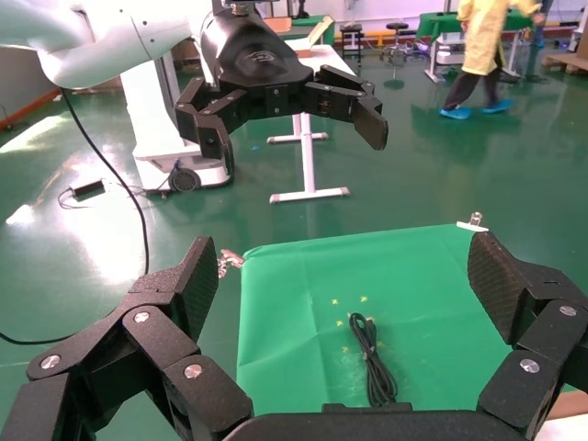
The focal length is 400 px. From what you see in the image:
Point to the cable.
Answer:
[372, 359]

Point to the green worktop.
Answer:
(310, 313)

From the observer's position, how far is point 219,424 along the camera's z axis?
0.074 m

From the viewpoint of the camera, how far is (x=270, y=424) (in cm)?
7.1

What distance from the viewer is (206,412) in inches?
2.90

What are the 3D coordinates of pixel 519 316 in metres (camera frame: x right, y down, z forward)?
(0.065, 0.028, 0.111)

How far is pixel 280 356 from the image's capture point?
693 mm

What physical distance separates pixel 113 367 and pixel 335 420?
2.14 inches

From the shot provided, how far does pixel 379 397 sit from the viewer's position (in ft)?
1.985

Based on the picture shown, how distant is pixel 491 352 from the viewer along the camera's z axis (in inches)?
26.32

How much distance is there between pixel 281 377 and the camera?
2.151ft

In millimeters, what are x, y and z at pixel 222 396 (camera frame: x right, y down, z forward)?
(-13, 33, 76)

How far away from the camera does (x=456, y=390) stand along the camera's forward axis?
61.2 cm
